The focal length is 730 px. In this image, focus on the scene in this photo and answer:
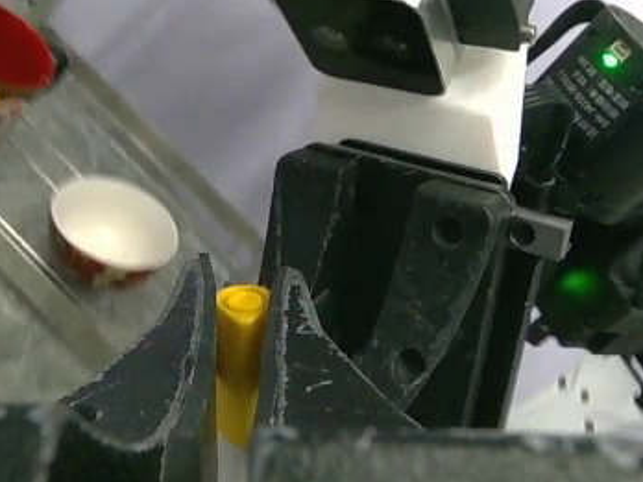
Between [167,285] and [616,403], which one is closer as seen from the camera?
[616,403]

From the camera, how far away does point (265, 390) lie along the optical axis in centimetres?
8.6

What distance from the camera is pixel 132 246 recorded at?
65.6cm

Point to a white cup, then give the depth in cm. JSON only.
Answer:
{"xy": [113, 233], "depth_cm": 65.7}

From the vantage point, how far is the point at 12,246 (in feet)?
1.974

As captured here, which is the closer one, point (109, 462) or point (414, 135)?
point (109, 462)

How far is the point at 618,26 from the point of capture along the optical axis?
0.226 metres

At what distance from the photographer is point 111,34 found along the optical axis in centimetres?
94.8

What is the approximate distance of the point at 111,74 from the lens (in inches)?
37.74

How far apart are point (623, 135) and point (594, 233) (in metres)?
0.075

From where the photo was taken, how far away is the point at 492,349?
0.203 meters

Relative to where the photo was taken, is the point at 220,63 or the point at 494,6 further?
the point at 220,63

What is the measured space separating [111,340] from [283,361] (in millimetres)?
555

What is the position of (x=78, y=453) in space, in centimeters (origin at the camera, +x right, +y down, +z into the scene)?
(-1.3, 1.2, 4.0)

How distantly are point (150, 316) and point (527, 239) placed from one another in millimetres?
589

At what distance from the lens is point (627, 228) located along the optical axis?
0.937ft

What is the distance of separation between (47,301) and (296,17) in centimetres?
49.8

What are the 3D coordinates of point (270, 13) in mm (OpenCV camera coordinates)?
(-63, -280, 874)
